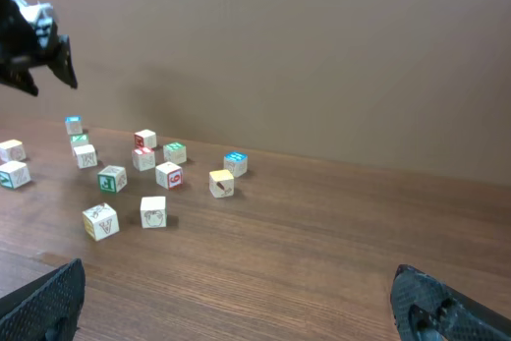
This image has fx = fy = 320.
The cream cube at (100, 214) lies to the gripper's left.
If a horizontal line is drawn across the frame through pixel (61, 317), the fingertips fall above it.
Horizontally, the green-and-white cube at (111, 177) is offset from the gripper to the left.
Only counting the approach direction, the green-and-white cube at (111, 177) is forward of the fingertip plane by 13.7 inches.
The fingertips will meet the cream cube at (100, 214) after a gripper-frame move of 6.6 inches to the left, 5.7 inches down and 9.8 inches forward.
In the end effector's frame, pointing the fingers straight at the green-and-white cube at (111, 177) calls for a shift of 7.6 inches to the left and 5.7 inches down.
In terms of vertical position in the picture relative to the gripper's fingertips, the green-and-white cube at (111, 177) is further up.
